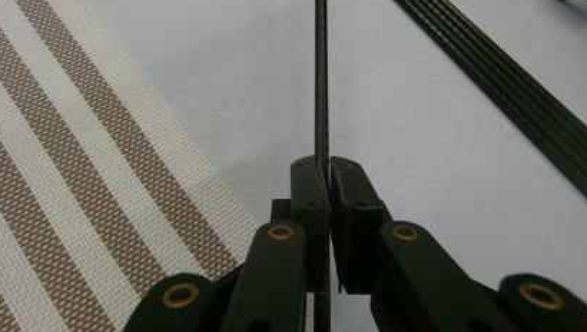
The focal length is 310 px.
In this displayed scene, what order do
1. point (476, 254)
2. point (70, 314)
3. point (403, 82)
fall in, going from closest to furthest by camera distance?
point (70, 314) → point (476, 254) → point (403, 82)

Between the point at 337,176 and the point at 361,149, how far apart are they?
0.055 metres

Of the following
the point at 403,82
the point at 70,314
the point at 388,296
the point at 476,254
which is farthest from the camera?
the point at 403,82

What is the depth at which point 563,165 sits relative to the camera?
5.89 inches

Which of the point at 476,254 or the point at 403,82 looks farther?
the point at 403,82

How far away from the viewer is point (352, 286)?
0.079 meters

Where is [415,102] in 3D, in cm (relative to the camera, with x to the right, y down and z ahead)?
(6.1, -3.2, 15.4)

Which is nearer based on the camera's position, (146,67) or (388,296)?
(388,296)

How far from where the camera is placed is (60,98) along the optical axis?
0.436ft

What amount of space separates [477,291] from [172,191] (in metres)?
0.109

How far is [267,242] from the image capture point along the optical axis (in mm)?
67

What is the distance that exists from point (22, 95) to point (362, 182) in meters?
0.145

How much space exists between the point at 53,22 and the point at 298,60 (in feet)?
0.378

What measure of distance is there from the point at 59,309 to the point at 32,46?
0.114m

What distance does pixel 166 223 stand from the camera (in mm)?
121

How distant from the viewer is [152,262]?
0.116 m

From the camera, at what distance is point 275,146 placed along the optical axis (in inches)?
5.41

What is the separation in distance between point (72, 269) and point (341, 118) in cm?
12.4

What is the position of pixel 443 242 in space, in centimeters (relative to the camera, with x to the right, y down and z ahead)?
(6.4, 3.3, 13.2)

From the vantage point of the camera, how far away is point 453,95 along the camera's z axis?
0.158 meters

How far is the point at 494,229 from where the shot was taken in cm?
13.7

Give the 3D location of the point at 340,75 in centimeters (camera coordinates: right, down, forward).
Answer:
(2.3, -4.5, 15.4)

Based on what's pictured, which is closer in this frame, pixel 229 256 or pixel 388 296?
pixel 388 296
